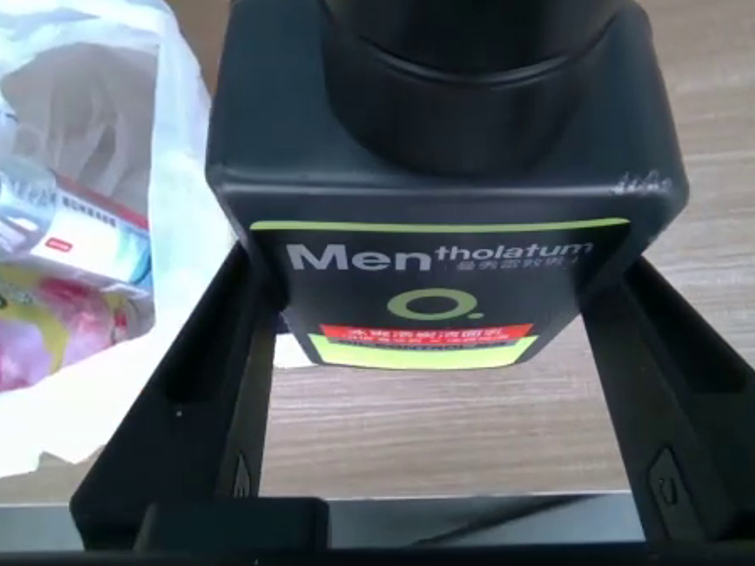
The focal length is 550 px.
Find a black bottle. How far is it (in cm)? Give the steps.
Location: (449, 179)
Endpoints: (208, 164), (680, 164)
Apparent size = 680 - 208 = 472 px
Real size ≈ 6.3 cm
Depth = focal length · real size / apparent size = 550 · 6.3 / 472 = 7.3 cm
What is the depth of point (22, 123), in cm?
41.2
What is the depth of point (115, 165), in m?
0.443
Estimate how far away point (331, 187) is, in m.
0.071
